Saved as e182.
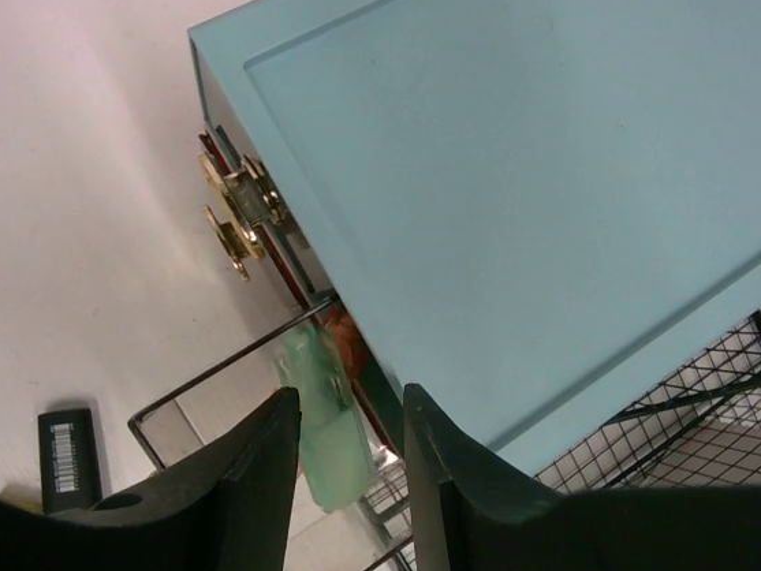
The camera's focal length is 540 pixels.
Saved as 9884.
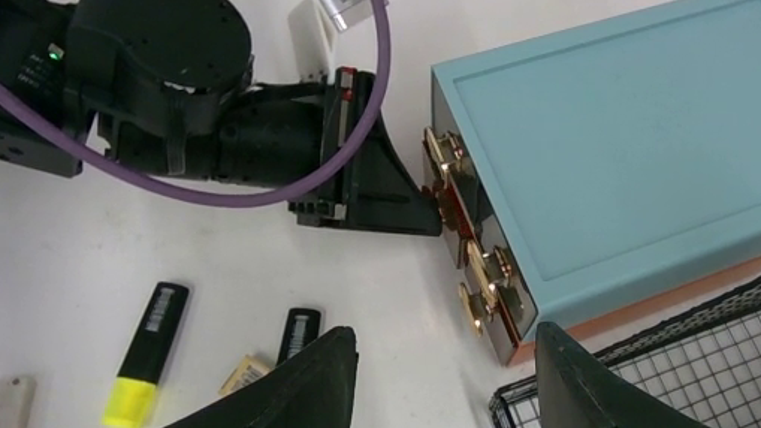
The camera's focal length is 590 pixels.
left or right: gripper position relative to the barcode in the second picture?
right
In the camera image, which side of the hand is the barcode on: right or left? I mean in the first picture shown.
left
